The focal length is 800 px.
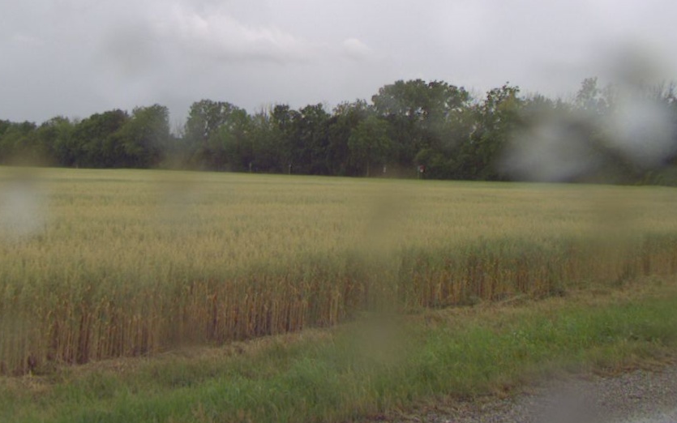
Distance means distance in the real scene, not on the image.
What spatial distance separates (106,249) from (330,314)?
286 cm

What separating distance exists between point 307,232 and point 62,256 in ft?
14.8

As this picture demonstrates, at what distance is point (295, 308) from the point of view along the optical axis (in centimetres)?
960

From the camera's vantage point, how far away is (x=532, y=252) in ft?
44.4

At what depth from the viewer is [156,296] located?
840 centimetres

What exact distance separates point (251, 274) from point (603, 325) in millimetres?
3620

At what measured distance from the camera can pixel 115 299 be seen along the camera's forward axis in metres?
8.04

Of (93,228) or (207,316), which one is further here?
(93,228)

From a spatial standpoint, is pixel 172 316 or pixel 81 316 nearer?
pixel 81 316

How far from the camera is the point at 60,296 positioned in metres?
7.57

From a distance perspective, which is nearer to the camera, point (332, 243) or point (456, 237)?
point (332, 243)

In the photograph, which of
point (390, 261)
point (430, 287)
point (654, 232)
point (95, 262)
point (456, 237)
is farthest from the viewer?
point (654, 232)

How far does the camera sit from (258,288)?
9439 mm

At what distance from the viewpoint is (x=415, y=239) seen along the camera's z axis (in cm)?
1167

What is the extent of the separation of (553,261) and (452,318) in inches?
170

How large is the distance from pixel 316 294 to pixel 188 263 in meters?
1.90

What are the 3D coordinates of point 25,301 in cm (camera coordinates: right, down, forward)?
(-284, 80, 702)

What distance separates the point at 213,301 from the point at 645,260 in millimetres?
10533

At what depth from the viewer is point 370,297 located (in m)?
10.7

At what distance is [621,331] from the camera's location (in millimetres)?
8426

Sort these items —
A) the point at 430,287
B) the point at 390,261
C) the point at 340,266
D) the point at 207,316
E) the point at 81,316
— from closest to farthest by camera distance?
the point at 81,316 → the point at 207,316 → the point at 340,266 → the point at 390,261 → the point at 430,287

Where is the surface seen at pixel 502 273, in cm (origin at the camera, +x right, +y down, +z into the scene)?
(244, 90, 1287)

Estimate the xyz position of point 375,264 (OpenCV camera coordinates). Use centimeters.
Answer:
(45, 66, 1070)
